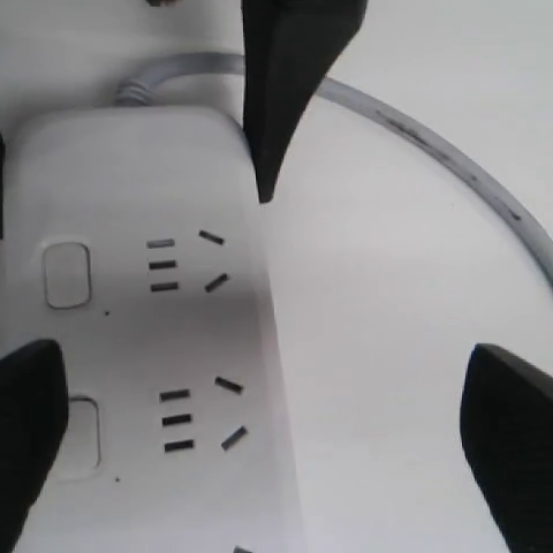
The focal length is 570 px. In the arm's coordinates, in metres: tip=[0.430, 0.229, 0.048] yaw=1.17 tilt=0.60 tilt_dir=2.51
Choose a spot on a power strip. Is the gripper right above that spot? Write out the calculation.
Power strip: at (135, 259)
Spot straight below the gripper: (243, 405)
Error right in the picture ~ -0.030 m
Error up in the picture ~ 0.037 m
Picture right, in the arm's axes = (cos(yaw), sin(yaw)) = (cos(1.17), sin(1.17)) = (0.390, 0.921)
Picture up, in the arm's axes = (-sin(yaw), cos(yaw)) = (-0.921, 0.390)
Move = error right * picture right + error up * picture up = -0.030 * (0.390, 0.921) + 0.037 * (-0.921, 0.390) = (-0.046, -0.013) m
Goal = tip + move = (0.430, 0.229) + (-0.046, -0.013) = (0.384, 0.216) m
Length of the move = sqrt((-0.046)**2 + (-0.013)**2) = 0.048 m
Lined up (within 0.02 m)? 0.048 >= 0.02, so no
